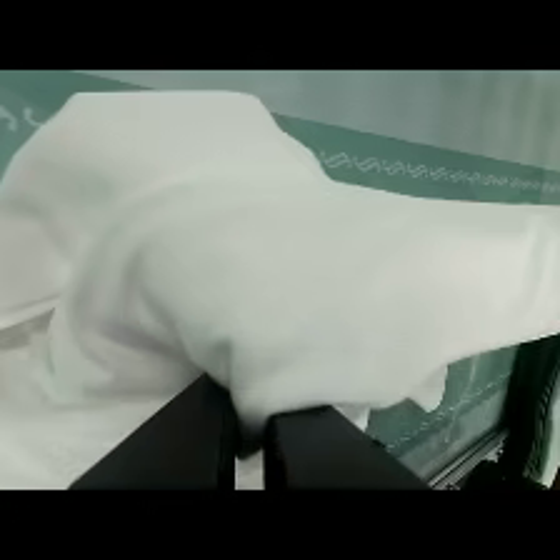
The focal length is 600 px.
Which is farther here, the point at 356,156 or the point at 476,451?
the point at 476,451

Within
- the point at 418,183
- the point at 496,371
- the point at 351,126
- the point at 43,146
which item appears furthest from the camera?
the point at 496,371

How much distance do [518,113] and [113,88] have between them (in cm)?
42.7

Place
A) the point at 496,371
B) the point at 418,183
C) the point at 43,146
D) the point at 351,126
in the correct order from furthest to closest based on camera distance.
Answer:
the point at 496,371
the point at 418,183
the point at 351,126
the point at 43,146

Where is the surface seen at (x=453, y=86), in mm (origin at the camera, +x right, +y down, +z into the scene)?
(140, -148, 437)

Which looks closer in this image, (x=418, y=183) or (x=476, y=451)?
(x=418, y=183)

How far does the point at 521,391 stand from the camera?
2.426ft

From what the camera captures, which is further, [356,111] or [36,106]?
[356,111]

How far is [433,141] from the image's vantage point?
43.2 centimetres

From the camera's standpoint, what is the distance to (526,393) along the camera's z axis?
2.414ft

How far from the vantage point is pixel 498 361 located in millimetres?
663

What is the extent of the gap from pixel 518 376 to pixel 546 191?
0.230m

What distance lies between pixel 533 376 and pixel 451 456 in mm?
186

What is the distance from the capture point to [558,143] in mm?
634

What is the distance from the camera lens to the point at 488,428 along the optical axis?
0.695 metres

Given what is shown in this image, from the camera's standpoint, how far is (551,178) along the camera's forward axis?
0.638 m

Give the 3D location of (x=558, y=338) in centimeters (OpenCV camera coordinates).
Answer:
(35.5, 5.8, 71.5)

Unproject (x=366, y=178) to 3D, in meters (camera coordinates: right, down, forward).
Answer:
(0.066, -0.069, 0.375)

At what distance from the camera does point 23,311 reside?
21.1cm

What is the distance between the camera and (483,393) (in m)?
0.650

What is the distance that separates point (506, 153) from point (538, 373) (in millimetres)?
316

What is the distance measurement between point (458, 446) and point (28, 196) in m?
0.548

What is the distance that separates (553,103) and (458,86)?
0.217 m
